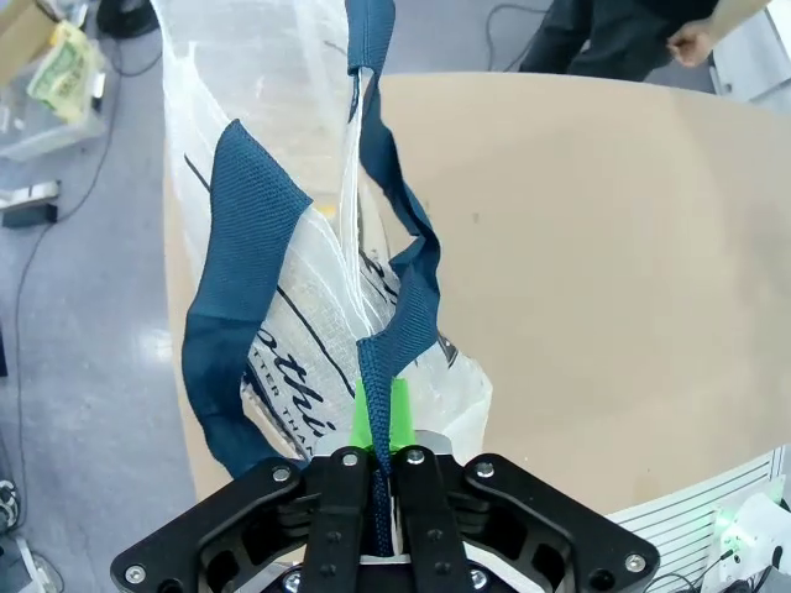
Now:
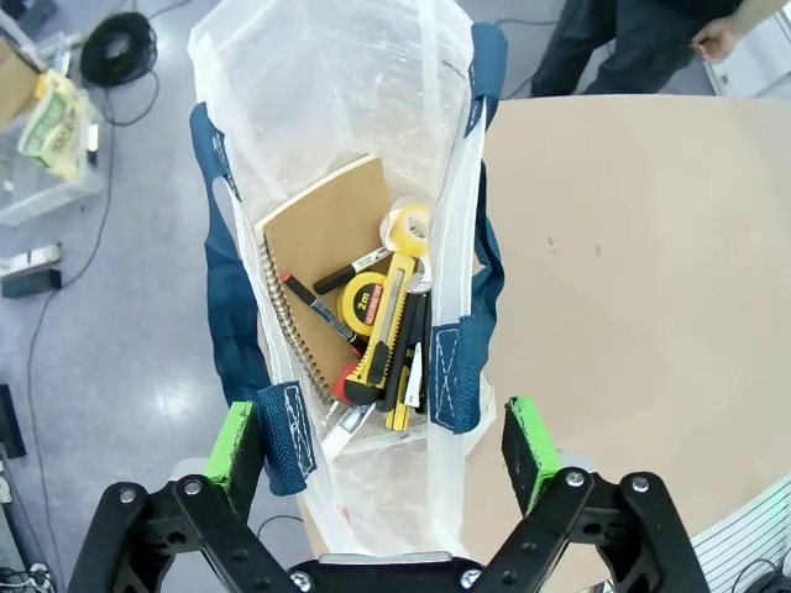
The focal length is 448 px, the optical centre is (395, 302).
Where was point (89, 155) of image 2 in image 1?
[94, 101]
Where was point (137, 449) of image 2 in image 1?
[107, 378]
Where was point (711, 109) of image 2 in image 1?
[646, 101]
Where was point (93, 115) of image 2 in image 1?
[102, 64]
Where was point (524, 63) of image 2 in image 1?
[514, 46]
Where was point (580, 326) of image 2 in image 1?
[452, 291]
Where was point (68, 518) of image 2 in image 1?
[38, 439]
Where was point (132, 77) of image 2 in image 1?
[143, 31]
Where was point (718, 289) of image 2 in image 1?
[619, 278]
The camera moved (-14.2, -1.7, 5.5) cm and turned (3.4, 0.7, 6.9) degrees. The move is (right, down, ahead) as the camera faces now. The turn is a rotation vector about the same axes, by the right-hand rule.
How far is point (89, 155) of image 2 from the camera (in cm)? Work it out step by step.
In image 1: (94, 101)
Lens distortion: too large to triangulate
Depth ≈ 124.1 cm
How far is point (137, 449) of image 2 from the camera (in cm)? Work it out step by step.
In image 1: (107, 378)
Lens distortion: too large to triangulate
Depth ≈ 126.4 cm
